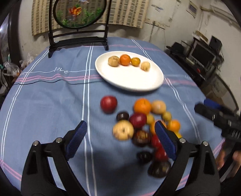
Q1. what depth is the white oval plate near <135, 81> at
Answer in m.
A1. Approx. 0.308 metres

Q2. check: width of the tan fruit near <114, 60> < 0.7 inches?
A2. No

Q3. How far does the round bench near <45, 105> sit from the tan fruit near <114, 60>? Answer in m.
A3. Approx. 0.275 metres

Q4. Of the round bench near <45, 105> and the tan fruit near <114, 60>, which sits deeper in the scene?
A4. The tan fruit

